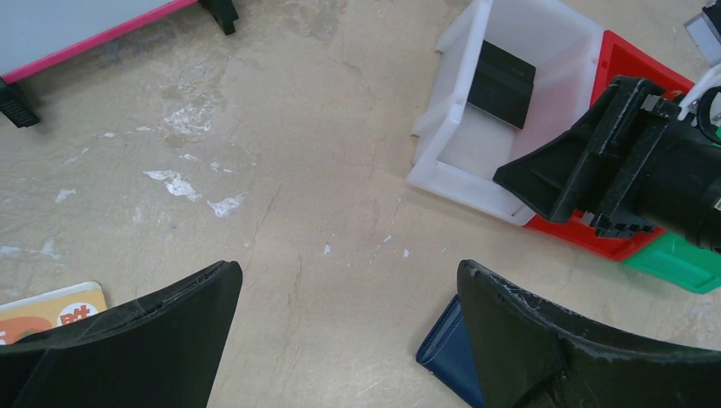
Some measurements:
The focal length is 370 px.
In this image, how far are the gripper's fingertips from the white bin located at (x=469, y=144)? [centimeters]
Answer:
24.9 cm
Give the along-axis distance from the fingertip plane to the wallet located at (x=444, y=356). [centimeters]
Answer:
3.5 cm
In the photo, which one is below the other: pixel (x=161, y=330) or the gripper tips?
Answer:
pixel (x=161, y=330)
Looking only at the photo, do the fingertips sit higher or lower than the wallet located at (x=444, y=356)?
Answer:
higher
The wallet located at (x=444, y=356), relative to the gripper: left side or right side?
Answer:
right
